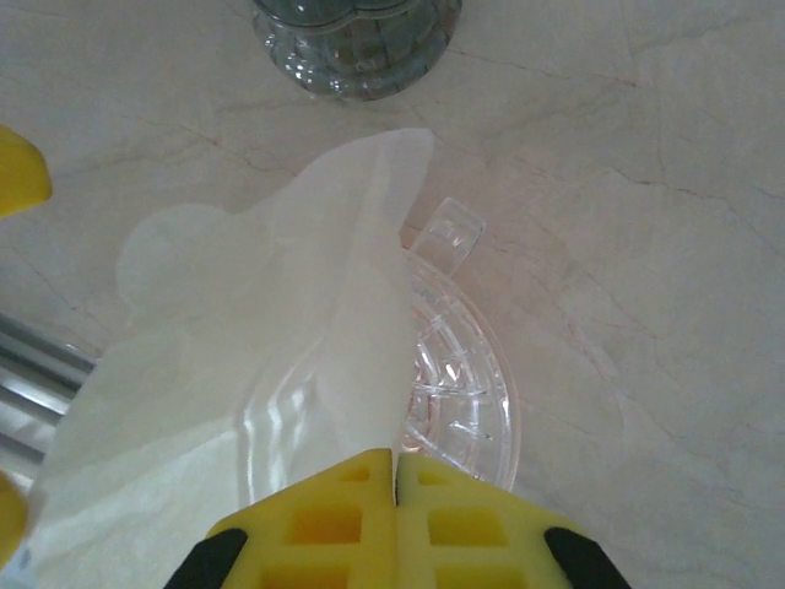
How far apart are the jaw tips and the white paper coffee filter at pixel column 283, row 342 (meters)? Roughly is fine. around 0.16 m
How far would the fingers have to move in a straight line to touch the dripper at pixel column 459, row 381 (meters)? Roughly is fine. around 0.19 m
